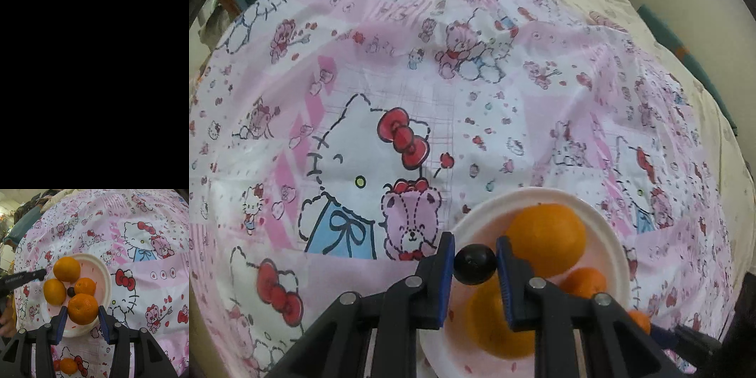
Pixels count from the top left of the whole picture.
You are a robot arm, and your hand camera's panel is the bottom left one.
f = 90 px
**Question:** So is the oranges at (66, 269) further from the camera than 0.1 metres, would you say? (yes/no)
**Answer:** yes

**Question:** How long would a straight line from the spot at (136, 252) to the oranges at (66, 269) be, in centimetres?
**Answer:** about 15 centimetres

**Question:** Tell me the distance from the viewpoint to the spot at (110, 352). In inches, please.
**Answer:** about 5 inches

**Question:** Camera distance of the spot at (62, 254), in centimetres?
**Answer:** about 25 centimetres

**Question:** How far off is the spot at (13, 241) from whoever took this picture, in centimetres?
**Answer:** about 29 centimetres

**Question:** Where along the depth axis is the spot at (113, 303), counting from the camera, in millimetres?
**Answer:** about 158 millimetres

